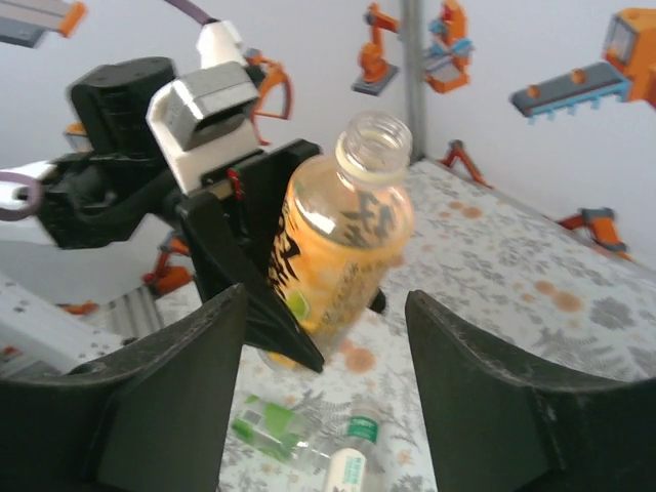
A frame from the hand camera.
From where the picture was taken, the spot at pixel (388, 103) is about 95 cm away.
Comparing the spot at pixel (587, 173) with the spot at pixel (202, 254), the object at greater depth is the spot at pixel (587, 173).
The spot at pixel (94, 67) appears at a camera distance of 62 cm.
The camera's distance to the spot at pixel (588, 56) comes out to 60 cm.
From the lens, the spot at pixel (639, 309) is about 60 cm away.
